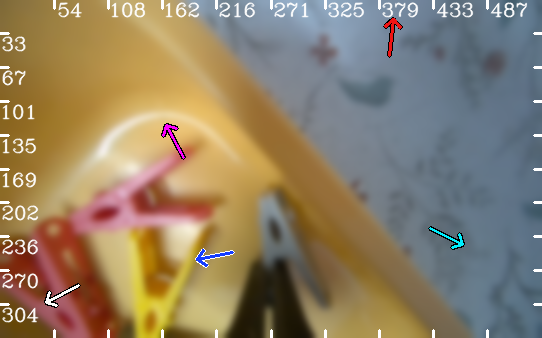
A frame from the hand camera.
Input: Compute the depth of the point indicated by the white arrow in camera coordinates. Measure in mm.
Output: It's 81mm away.
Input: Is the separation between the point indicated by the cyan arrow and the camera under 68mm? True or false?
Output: false
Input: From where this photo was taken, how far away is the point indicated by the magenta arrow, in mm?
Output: Looks like 84mm.
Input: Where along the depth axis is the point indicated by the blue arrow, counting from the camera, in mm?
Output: Looks like 95mm.
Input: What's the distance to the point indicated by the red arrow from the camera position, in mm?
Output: Around 90mm.
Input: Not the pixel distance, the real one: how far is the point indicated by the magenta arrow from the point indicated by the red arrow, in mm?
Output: Around 115mm, point to point.
